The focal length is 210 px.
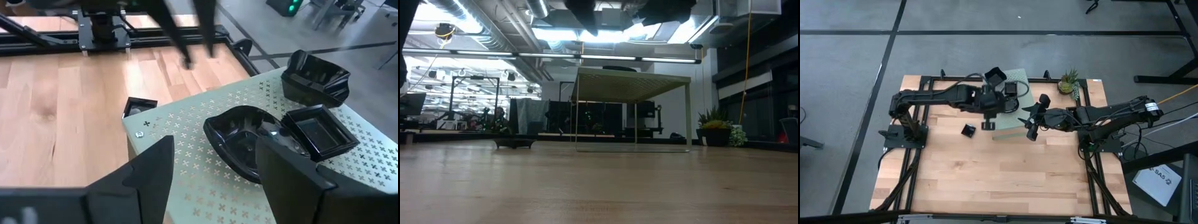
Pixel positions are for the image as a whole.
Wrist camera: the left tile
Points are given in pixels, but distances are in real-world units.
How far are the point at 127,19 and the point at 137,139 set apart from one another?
582 millimetres

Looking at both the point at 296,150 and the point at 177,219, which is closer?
the point at 177,219

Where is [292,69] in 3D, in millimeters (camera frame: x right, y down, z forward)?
(149, -69, 344)

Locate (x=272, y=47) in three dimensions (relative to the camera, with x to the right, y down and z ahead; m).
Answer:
(0.836, -0.740, 2.443)

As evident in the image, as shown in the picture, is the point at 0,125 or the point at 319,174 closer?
the point at 319,174

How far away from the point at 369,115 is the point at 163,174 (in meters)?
2.480

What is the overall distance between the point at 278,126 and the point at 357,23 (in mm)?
4327

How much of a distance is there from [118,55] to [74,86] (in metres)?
0.151

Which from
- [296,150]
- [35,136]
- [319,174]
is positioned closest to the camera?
[319,174]

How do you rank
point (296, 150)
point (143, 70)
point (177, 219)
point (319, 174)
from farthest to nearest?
point (143, 70), point (296, 150), point (177, 219), point (319, 174)

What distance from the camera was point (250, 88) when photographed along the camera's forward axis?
330mm

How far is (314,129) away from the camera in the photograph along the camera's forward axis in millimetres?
266

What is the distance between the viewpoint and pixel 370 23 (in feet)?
11.782

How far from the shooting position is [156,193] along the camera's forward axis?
74mm

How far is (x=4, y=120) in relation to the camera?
0.379 meters

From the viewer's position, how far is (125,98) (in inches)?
18.37

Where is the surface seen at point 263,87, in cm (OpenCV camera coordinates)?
(10.2, -3.9, 34.0)

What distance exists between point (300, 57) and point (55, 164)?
17.37 inches

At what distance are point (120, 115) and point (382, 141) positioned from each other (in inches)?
17.37

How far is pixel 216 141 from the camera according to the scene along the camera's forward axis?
0.219m

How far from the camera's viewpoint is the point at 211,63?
61.2cm

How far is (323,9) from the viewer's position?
2.876 metres

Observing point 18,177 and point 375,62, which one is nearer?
point 18,177
